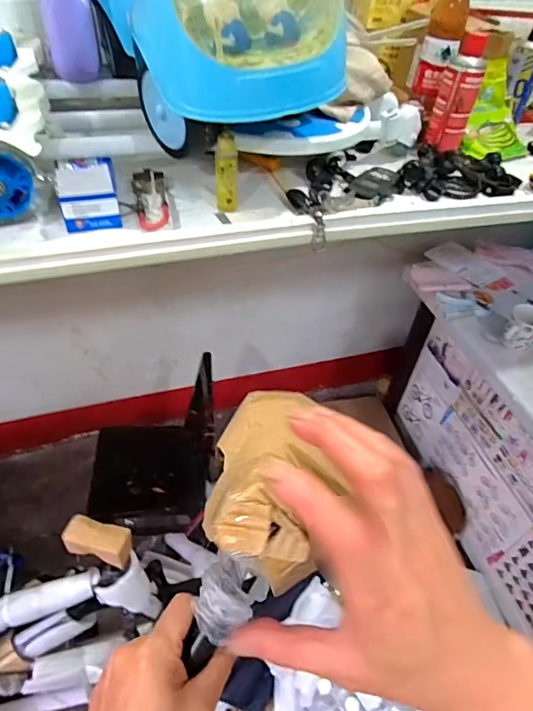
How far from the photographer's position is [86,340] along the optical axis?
149.4 cm

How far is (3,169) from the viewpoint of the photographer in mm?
578

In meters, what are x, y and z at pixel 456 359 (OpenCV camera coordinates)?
(0.593, 0.014, 1.456)

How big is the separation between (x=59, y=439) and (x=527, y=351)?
152.9 cm

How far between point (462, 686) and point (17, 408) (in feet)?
5.387

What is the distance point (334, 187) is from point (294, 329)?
1018mm

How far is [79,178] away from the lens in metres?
0.580

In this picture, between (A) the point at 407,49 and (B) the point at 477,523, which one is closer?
(A) the point at 407,49

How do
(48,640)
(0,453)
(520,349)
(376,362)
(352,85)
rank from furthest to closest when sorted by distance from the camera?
(376,362) > (0,453) > (520,349) > (48,640) > (352,85)

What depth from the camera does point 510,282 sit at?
1357mm

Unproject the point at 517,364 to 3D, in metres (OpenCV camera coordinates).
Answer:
(0.625, 0.022, 1.158)

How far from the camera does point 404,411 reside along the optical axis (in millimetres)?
1796

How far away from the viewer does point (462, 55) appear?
776 mm

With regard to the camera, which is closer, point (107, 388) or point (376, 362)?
point (107, 388)

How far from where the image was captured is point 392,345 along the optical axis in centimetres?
167.9

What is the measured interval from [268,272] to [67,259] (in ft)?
3.522

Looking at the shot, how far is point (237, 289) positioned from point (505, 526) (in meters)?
1.132

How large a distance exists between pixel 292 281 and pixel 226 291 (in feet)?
0.783

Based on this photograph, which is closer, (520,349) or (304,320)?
(520,349)

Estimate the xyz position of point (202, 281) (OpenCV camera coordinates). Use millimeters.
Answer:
(-223, -256, 1617)

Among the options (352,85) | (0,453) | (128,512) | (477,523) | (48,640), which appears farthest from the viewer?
(0,453)

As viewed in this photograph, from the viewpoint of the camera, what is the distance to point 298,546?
8.93 inches

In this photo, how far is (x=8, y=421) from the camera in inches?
62.52
